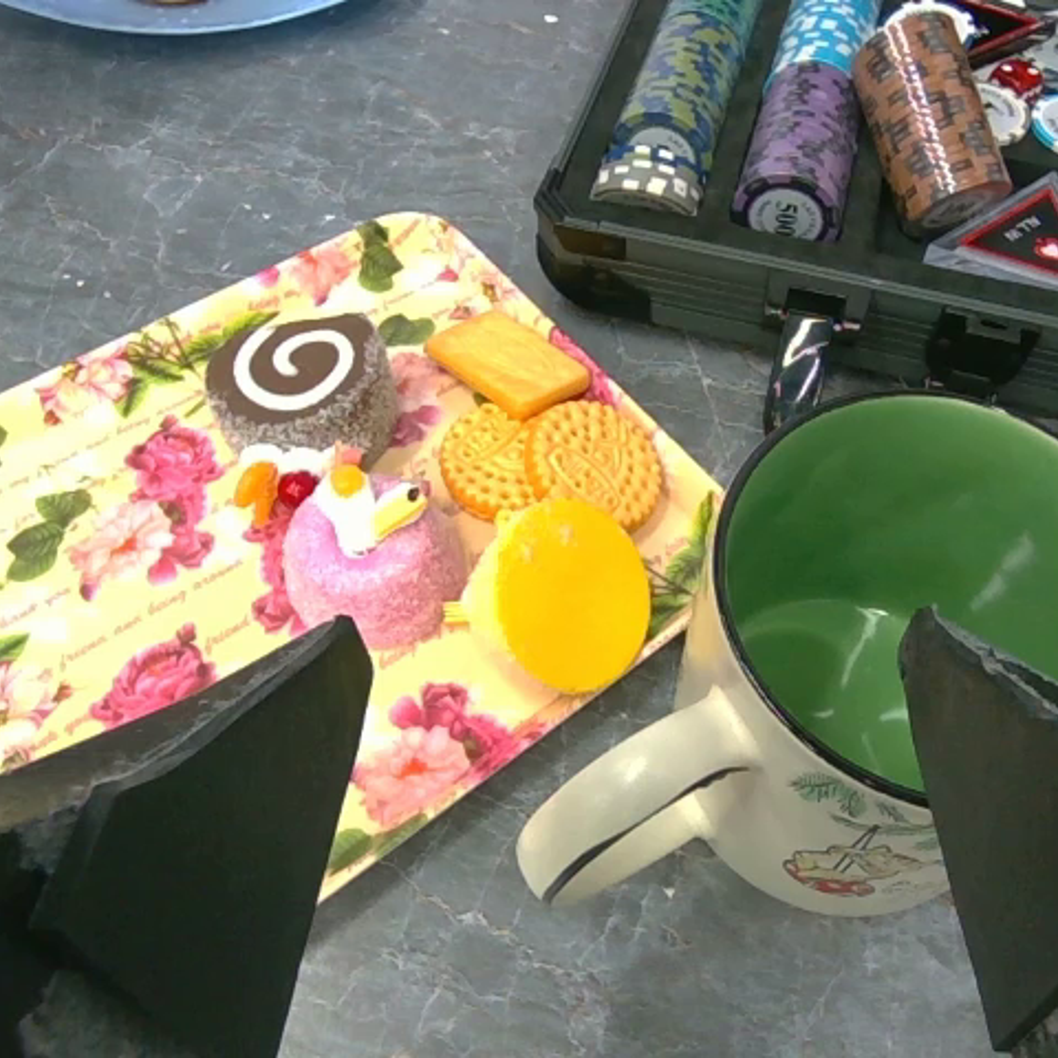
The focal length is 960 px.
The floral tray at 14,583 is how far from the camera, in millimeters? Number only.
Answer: 301
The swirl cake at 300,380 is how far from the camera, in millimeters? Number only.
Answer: 307
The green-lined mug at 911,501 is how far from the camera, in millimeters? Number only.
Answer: 255
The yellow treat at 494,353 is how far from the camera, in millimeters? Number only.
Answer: 342
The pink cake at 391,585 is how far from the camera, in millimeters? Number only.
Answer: 280
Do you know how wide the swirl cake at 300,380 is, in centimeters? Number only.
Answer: 6
